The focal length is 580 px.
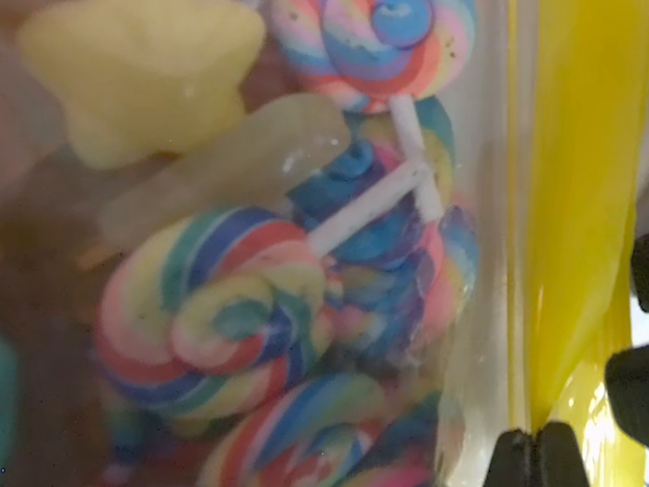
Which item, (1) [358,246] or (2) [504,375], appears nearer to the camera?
(1) [358,246]

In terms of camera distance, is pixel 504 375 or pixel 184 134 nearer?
pixel 184 134

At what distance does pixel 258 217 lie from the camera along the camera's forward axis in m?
0.080

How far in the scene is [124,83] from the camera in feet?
0.250

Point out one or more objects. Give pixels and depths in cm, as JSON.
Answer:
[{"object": "yellow star sweet", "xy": [143, 62], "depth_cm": 7.6}, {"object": "rainbow swirl lollipop", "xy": [378, 14], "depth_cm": 8.0}, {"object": "candies", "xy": [243, 175], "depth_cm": 8.0}]

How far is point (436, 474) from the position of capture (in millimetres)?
104

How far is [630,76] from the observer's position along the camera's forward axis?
0.086 m

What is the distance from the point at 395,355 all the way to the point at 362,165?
2.8cm

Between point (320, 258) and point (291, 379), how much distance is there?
1.5 cm

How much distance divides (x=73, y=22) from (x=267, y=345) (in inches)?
1.65

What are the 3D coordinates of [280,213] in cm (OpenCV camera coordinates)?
(-0.5, -0.4, 8.1)

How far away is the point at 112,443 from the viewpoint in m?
0.086

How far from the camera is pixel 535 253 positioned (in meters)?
0.099

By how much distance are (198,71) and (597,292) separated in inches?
2.78

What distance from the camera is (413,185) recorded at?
0.086m

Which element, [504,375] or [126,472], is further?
[504,375]

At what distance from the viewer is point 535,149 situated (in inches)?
3.70

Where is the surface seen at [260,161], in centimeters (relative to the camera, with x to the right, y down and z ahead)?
(-0.7, -1.0, 8.0)
